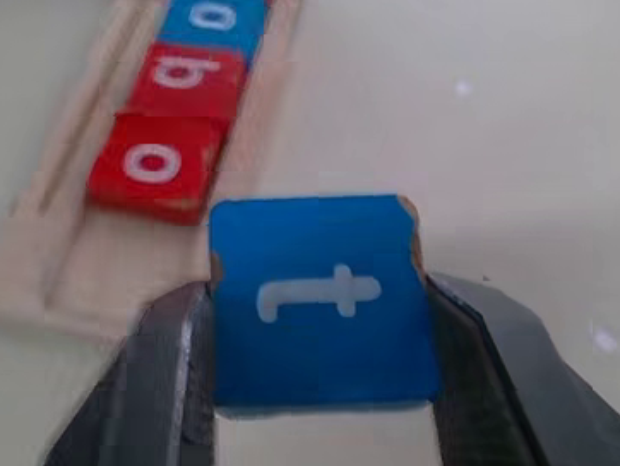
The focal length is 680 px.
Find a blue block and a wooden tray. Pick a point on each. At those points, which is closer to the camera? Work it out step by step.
Blue block: pixel (208, 14), depth ≈ 22.8 cm
Wooden tray: pixel (71, 266), depth ≈ 18.1 cm
Comparison: 18.1 < 22.8
Answer: wooden tray
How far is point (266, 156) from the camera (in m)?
0.21
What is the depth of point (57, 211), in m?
0.19
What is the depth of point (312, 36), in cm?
23.6
